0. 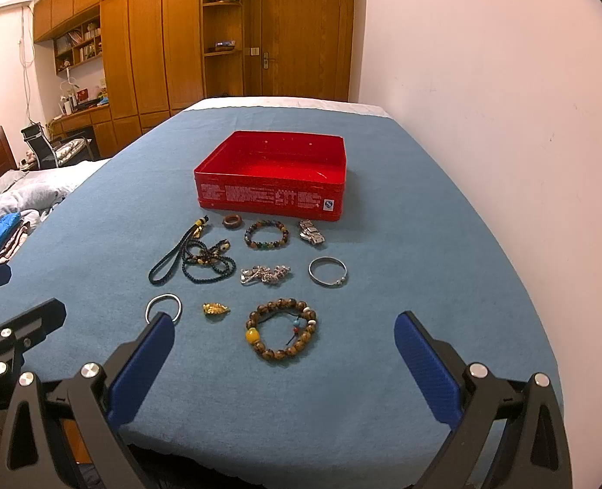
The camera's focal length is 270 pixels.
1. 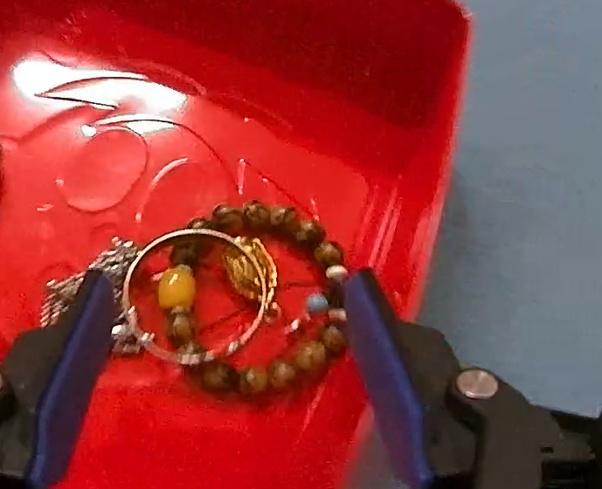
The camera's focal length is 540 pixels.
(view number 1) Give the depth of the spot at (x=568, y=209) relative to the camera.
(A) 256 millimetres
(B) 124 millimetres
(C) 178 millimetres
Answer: (A) 256 millimetres
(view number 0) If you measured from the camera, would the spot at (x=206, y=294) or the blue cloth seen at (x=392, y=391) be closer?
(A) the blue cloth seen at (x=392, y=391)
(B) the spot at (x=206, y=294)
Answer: (A) the blue cloth seen at (x=392, y=391)
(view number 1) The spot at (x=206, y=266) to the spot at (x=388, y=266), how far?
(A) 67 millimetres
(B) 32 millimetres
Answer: (A) 67 millimetres
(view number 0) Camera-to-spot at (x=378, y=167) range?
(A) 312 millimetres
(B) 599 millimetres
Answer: (B) 599 millimetres
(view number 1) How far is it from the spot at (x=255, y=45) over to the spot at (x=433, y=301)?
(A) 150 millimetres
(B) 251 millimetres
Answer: (A) 150 millimetres
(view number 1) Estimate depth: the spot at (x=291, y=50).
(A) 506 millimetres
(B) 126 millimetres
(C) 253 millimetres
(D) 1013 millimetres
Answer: (C) 253 millimetres
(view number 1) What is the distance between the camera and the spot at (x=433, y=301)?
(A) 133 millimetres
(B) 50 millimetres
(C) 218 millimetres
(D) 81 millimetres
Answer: (C) 218 millimetres
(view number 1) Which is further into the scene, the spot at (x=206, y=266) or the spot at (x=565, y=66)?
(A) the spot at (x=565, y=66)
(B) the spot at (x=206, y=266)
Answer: (A) the spot at (x=565, y=66)
